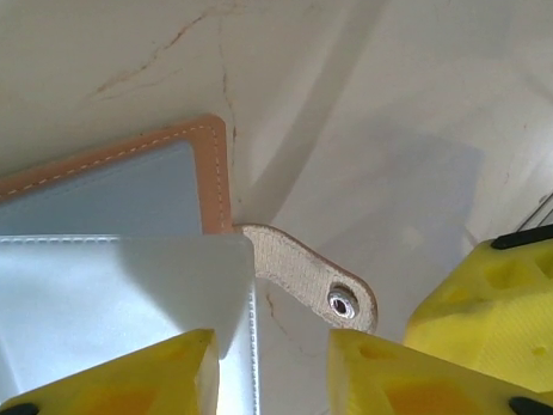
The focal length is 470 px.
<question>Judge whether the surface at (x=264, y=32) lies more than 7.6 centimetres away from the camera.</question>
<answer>yes</answer>
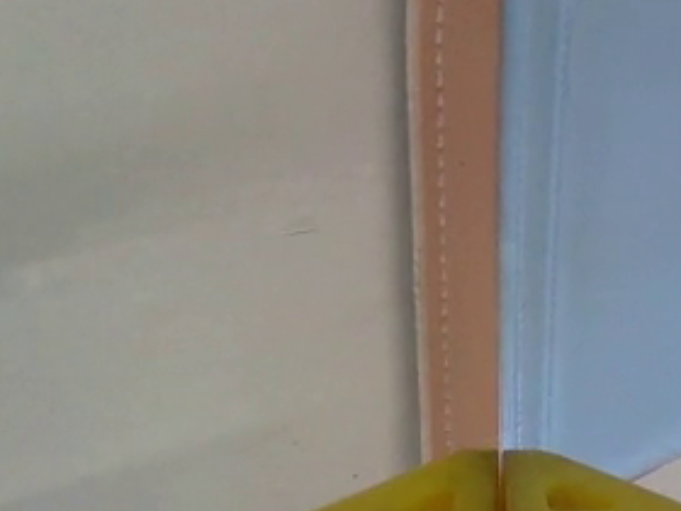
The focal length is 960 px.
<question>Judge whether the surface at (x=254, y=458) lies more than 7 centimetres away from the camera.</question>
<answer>yes</answer>
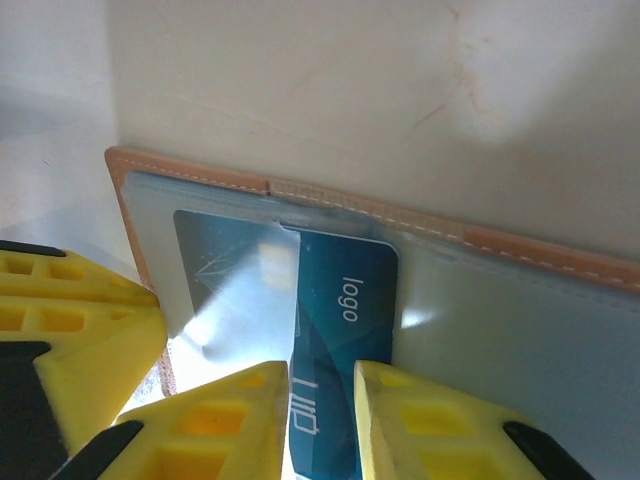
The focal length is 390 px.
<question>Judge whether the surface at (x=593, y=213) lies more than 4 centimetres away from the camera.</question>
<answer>yes</answer>
